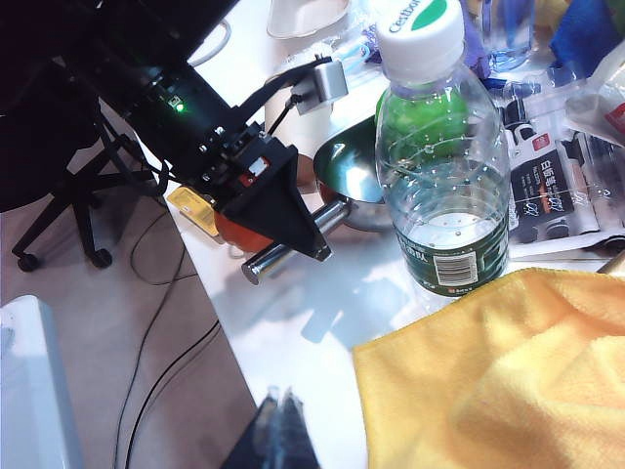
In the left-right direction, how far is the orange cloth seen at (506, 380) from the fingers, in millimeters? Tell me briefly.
Estimate: 98 mm to the right.
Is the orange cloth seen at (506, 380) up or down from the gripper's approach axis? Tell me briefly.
You'd move down.
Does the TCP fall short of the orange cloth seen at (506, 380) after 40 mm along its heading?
yep
